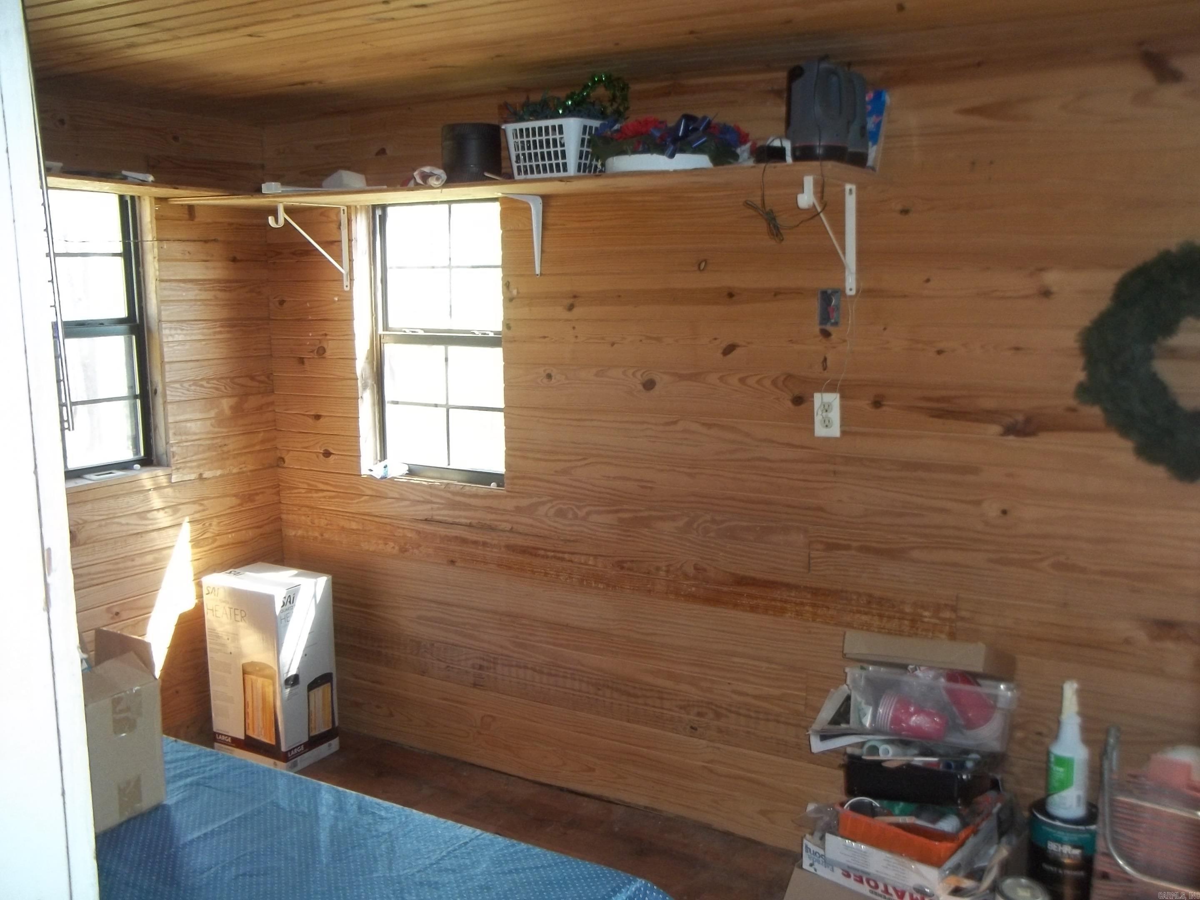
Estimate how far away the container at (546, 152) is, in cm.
294.6
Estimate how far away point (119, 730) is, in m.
1.794
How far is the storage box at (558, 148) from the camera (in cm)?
294.6
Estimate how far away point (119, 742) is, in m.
1.794
